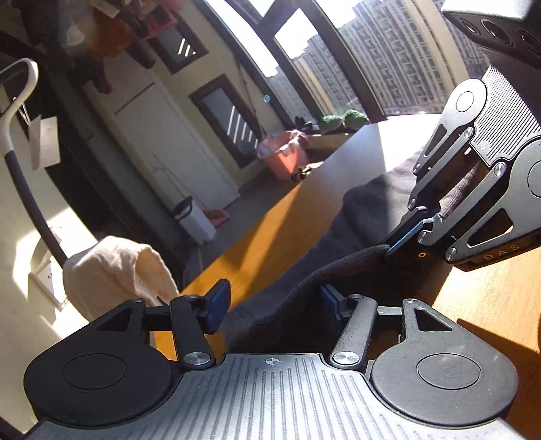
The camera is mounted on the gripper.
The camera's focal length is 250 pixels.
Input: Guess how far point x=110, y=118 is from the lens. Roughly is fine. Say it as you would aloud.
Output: Seven feet.
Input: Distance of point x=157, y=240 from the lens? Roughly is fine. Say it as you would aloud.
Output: Five feet.
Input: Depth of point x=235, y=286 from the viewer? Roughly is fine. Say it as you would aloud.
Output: One foot.
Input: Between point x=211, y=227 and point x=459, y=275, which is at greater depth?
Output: Point x=211, y=227.
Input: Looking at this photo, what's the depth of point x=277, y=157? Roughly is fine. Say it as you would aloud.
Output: Seven feet.
